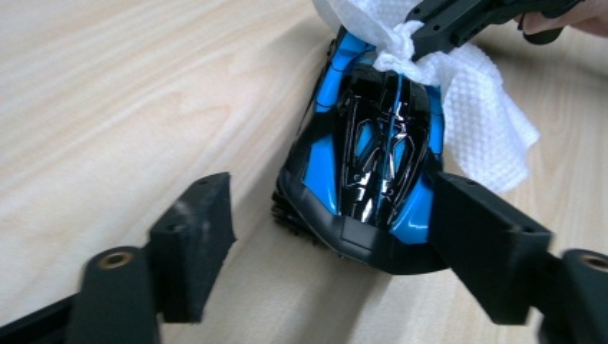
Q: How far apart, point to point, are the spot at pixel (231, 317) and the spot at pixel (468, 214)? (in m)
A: ~0.081 m
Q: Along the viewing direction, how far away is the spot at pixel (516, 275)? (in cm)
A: ~6.4 cm
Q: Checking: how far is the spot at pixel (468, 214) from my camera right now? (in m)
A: ~0.077 m
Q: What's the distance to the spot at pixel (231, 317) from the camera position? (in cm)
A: ~10.5 cm
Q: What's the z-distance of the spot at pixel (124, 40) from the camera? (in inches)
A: ~6.1 in
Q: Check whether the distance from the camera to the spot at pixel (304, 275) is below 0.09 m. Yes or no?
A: no
